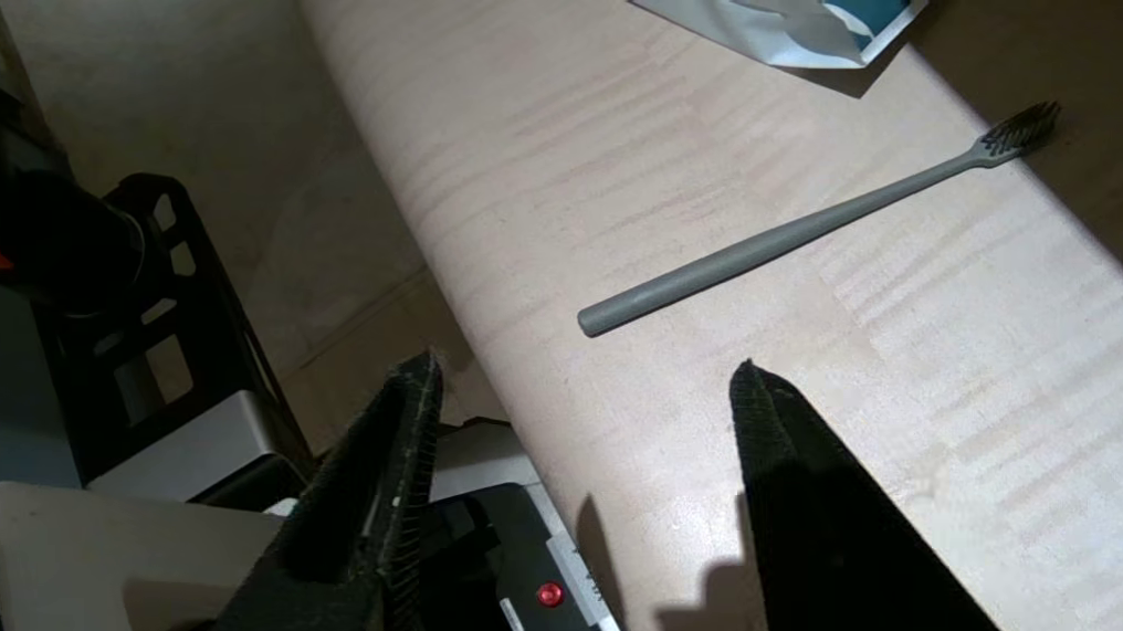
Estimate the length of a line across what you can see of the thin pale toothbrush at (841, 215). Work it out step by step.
Real size ≈ 17.6 cm
Opposite edges: (583, 332), (1056, 118)
Size in the image = √((1056 − 583)² + (332 − 118)²) = 519 px
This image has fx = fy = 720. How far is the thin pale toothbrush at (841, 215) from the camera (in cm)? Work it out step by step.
Depth = focal length × real size / size in the image = 720 × 17.6 / 519 = 24.4 cm
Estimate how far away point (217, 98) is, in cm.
144.9
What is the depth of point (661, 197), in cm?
28.6
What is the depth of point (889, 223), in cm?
25.8
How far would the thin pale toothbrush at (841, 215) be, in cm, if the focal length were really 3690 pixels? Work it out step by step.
Depth = focal length × real size / size in the image = 3690 × 17.6 / 519 = 125.1 cm
